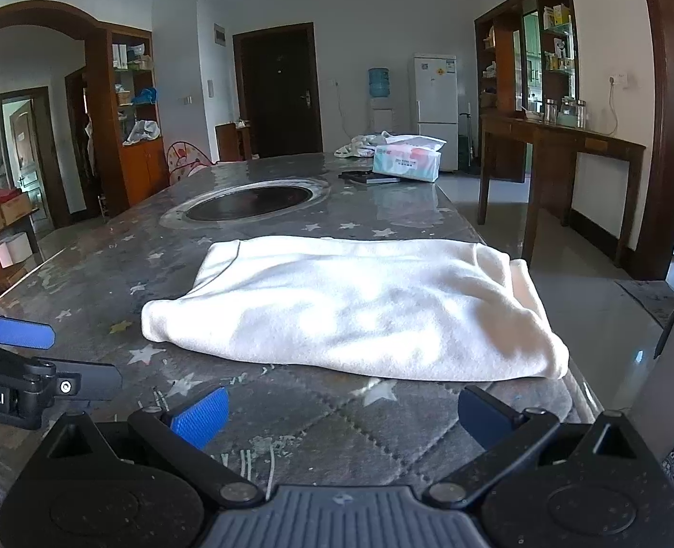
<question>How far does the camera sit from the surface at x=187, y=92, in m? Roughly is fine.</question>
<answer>3.31m</answer>
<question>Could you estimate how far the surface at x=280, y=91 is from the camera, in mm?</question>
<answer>4203mm</answer>
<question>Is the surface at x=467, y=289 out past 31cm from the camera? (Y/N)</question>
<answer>N</answer>
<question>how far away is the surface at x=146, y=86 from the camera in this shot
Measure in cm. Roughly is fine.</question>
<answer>321cm</answer>
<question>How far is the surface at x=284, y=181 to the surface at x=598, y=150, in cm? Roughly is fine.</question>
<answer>166cm</answer>
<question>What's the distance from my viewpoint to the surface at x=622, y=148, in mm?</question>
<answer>1369mm</answer>
